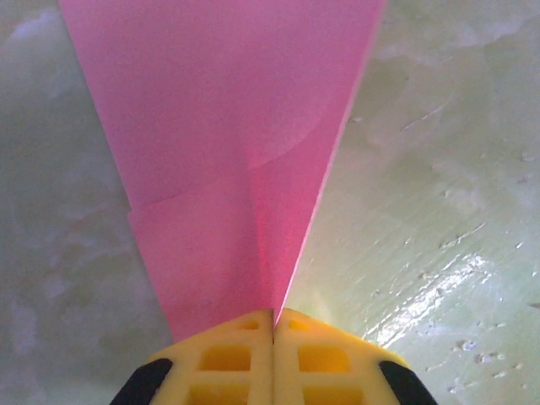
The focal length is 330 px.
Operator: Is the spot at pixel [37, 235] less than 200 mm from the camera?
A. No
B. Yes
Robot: B. Yes
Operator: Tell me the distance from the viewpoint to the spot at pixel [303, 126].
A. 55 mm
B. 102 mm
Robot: B. 102 mm
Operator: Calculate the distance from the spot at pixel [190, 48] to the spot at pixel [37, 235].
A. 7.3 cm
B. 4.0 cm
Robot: A. 7.3 cm
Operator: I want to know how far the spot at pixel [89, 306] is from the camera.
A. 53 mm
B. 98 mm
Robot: B. 98 mm
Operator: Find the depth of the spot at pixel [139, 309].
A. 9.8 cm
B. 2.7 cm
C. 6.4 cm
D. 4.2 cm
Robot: A. 9.8 cm
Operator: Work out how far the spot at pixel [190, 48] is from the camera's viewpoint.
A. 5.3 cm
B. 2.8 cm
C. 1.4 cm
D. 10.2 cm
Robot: D. 10.2 cm
